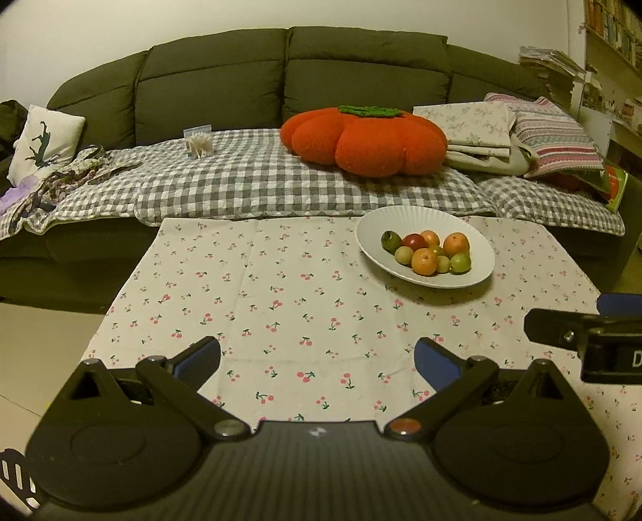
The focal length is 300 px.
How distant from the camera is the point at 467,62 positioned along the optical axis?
0.825 meters

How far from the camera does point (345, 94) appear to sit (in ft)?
2.856

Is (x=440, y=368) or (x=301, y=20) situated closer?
(x=440, y=368)

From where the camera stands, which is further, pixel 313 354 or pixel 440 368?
pixel 313 354

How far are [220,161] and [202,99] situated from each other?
480 millimetres

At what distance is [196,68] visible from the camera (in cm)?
82.9

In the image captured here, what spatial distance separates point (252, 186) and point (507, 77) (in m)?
1.120

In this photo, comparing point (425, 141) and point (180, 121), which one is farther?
point (180, 121)

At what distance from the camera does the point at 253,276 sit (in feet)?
1.319

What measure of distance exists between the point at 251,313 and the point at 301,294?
0.221 feet

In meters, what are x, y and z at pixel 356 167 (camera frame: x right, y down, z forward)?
(0.071, -0.181, 0.504)

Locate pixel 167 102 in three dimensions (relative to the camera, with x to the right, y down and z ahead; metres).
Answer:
(-0.536, -0.599, 0.852)

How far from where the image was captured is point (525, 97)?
0.838m

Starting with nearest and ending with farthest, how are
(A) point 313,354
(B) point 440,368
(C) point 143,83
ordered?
(B) point 440,368 < (A) point 313,354 < (C) point 143,83

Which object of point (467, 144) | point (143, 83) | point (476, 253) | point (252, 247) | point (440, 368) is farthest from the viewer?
point (143, 83)

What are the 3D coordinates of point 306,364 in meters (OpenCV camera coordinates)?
(-0.010, 0.097, 0.293)

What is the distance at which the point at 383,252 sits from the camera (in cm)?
41.5

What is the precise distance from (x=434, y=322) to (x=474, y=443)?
0.308 meters

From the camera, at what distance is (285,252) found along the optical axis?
447 mm

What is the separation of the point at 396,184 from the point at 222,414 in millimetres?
554

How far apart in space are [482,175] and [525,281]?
0.409 metres

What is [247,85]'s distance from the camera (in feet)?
2.791

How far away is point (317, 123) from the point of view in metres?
0.521
